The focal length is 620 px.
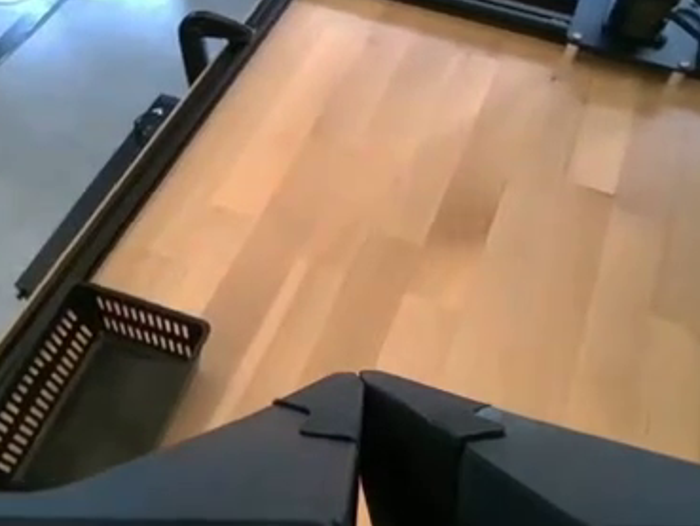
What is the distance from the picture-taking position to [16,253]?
1584 mm

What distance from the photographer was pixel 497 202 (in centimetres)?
57.8

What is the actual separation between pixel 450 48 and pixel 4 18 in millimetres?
2169

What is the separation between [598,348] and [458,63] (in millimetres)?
351

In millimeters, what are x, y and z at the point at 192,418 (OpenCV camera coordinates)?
(-117, 115, 441)

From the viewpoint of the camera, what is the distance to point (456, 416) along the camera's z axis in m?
0.079

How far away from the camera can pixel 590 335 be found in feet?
1.653

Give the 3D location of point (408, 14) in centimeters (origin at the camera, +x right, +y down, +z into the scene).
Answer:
(6.6, -28.8, 73.5)

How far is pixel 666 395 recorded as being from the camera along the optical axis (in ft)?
1.566

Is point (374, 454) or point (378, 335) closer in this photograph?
point (374, 454)

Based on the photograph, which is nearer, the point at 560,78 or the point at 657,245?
the point at 657,245

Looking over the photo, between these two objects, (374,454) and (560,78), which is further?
(560,78)

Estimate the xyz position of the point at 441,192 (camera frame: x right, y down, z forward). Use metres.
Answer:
(0.083, -0.064, 0.580)

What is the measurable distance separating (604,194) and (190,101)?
0.409 meters

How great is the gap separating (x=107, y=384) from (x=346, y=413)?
41.7cm

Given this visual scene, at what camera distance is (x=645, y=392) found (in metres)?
0.478

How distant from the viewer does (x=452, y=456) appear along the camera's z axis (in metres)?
0.070

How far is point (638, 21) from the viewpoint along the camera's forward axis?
660 millimetres

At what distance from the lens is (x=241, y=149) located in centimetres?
59.8

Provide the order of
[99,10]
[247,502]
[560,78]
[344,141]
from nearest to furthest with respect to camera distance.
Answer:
[247,502] → [344,141] → [560,78] → [99,10]

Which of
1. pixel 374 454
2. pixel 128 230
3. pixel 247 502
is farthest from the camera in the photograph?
pixel 128 230

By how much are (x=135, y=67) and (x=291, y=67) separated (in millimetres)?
1636

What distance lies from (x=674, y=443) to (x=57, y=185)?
5.647 ft
